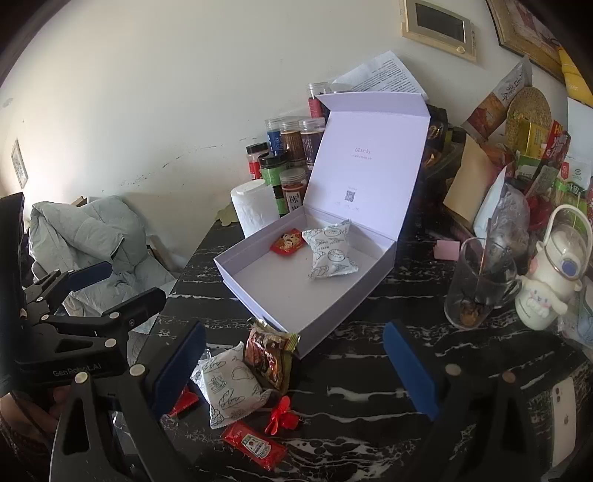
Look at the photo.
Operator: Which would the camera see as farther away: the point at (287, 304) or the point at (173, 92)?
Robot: I think the point at (173, 92).
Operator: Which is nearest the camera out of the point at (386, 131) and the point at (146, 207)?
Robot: Pretty sure it's the point at (386, 131).
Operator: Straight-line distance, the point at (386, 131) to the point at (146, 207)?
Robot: About 90.1cm, straight-line.
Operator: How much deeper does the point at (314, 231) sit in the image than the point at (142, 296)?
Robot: Around 27.9cm deeper.
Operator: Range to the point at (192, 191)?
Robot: It's about 72.8cm away.
